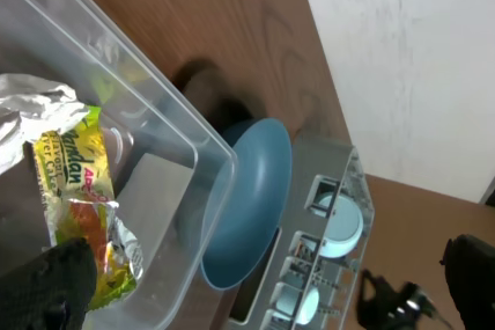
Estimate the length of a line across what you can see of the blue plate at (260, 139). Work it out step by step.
Physical size: about 19.9 cm
Opposite edges: (235, 285), (263, 119)
Size in the image = sqrt((263 - 235)^2 + (285 - 119)^2) = 168 px
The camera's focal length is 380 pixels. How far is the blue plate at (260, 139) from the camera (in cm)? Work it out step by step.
Distance = focal length * physical size / size in the image = 380 * 19.9 / 168 = 45.0 cm
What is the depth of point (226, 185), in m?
0.28
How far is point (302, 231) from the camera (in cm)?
58.5
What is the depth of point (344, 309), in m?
0.94
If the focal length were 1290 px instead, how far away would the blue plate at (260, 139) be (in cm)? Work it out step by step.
Distance = focal length * physical size / size in the image = 1290 * 19.9 / 168 = 152.8 cm
